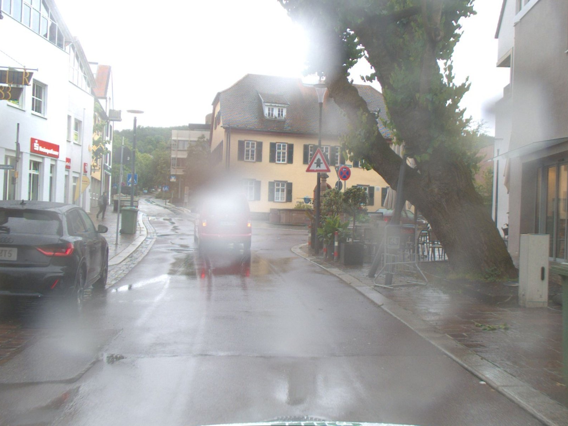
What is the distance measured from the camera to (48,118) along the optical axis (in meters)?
29.2

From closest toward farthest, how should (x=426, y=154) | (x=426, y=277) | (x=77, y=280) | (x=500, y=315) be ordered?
(x=77, y=280), (x=500, y=315), (x=426, y=154), (x=426, y=277)

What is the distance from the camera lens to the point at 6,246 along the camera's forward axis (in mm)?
7237

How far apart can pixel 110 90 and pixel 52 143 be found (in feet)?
144

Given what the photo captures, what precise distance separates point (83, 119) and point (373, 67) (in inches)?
1331

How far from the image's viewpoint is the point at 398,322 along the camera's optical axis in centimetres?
769

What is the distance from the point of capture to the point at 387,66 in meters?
10.5

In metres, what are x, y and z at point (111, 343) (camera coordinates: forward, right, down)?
(6.48, -1.94, 1.40)

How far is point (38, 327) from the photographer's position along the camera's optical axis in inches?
283

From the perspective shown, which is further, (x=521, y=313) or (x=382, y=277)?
(x=382, y=277)

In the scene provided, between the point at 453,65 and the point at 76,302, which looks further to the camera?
the point at 453,65

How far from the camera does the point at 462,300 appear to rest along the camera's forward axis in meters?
9.30

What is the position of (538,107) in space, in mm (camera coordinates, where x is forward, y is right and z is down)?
(16414, 7306, -2891)

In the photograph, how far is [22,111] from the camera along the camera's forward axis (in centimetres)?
2656

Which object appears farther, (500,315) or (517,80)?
(517,80)

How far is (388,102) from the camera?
33.4 ft

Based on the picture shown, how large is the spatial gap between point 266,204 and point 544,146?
32756mm

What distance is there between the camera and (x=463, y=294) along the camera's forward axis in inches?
389

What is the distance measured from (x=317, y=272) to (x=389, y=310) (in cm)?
458

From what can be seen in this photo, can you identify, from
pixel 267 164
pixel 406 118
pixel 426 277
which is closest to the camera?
pixel 406 118

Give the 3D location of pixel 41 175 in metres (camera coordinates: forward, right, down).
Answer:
(29.06, -12.30, -1.82)

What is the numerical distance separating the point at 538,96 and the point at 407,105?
25.8 ft

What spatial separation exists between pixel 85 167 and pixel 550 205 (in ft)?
109
